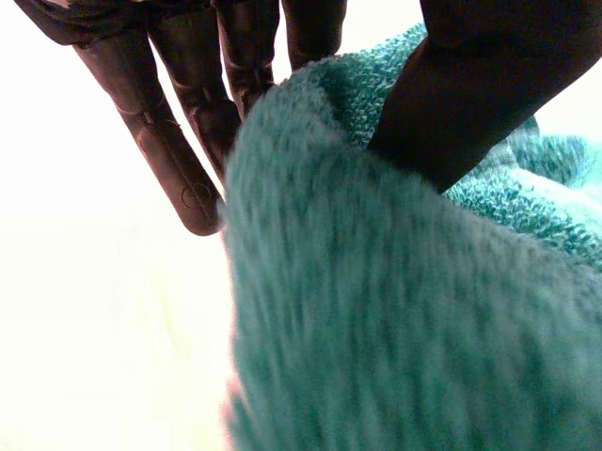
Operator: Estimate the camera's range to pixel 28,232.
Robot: Approx. 49.9 cm.
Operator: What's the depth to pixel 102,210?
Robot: Approx. 55.1 cm.
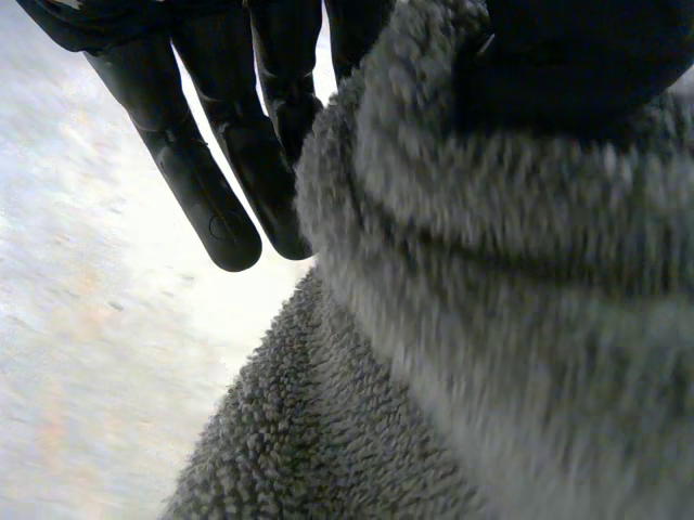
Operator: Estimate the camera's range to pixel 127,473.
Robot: Approx. 49.0 cm.
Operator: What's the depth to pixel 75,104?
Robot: Approx. 75.0 cm.
